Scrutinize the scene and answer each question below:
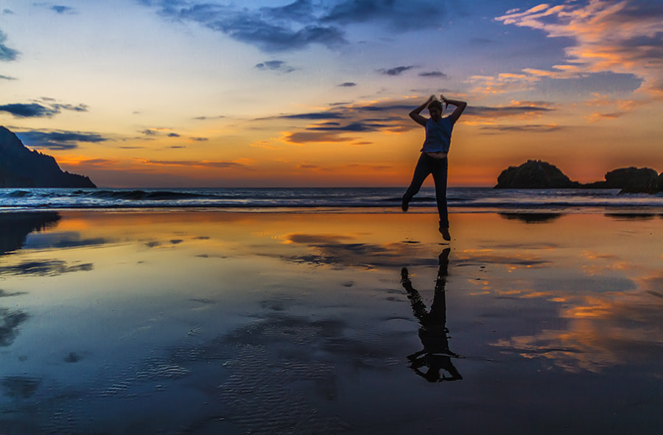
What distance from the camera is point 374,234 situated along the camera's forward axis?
10.5 meters

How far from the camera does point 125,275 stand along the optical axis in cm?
568

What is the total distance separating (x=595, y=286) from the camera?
5023mm

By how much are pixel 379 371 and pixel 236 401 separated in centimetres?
89

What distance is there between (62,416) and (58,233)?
10117mm

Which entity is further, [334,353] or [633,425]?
[334,353]

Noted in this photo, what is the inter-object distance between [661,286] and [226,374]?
511 centimetres

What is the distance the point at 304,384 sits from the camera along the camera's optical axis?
2494mm

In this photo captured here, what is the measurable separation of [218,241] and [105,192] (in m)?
37.6

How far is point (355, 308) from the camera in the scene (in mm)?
4129

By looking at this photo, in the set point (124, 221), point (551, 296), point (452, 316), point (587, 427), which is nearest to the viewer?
point (587, 427)

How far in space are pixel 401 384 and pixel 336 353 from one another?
0.62m

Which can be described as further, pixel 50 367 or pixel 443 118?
pixel 443 118

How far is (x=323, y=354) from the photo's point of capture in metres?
2.96

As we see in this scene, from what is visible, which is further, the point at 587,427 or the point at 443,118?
the point at 443,118

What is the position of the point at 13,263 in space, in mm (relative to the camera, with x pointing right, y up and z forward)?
(-5014, -726, 6680)

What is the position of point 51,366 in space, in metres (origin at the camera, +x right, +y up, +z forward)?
(-1.86, -0.99, 2.81)

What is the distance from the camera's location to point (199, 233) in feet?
34.3

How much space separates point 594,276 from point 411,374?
420 centimetres

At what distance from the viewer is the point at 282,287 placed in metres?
5.00

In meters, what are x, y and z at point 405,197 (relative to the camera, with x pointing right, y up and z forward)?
(1.42, 0.39, 8.15)

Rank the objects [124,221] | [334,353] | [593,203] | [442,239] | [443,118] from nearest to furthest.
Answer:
[334,353], [443,118], [442,239], [124,221], [593,203]

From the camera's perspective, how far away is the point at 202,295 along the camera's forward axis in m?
4.66
